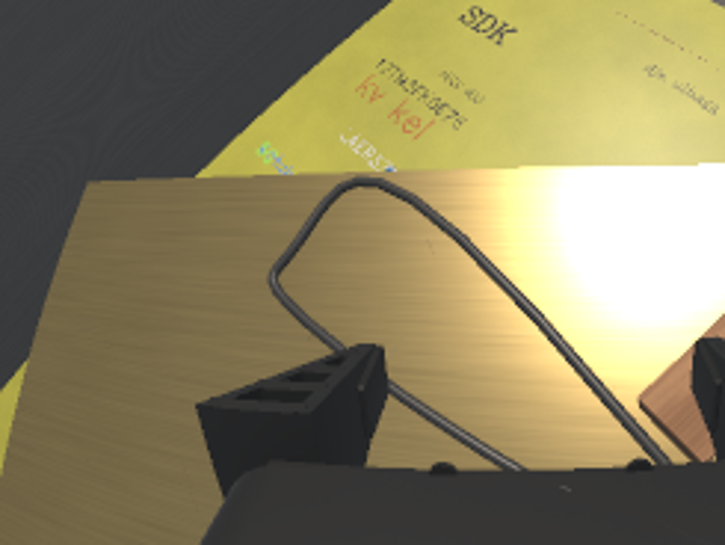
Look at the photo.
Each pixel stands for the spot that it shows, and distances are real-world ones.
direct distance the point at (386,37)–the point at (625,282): 17 centimetres
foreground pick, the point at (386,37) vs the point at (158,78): The point at (386,37)
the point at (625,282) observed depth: 22 centimetres
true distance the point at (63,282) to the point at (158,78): 35 centimetres
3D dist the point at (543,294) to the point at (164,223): 19 centimetres
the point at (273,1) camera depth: 64 centimetres
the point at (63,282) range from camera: 34 centimetres
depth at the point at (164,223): 32 centimetres
